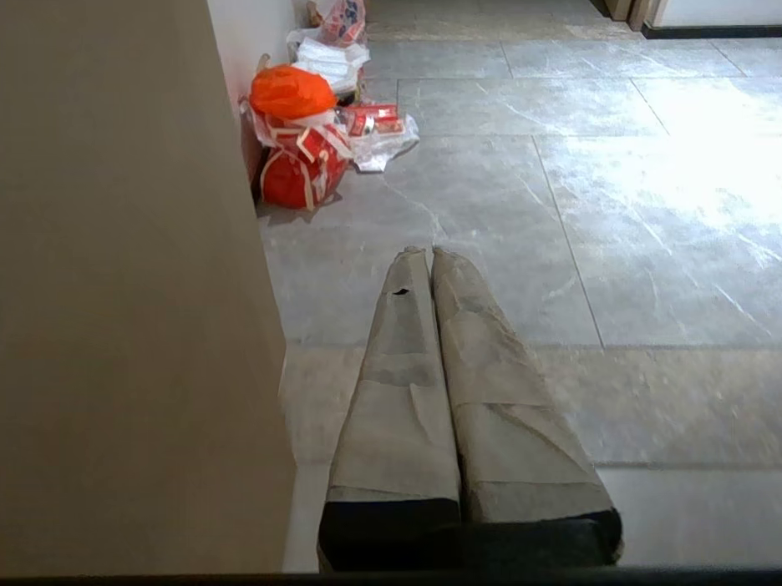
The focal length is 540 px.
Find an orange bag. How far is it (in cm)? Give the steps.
Location: (292, 94)
Endpoints: (252, 83), (335, 105)
Span in the image = √((335 - 252)² + (105 - 83)²) = 86 px
Actual span ≈ 19.2 cm
Depth = focal length × actual span / span in the image = 540 × 19.2 / 86 = 120.6 cm
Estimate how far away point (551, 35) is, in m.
2.19
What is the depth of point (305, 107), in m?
1.21
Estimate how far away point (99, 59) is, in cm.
33.0
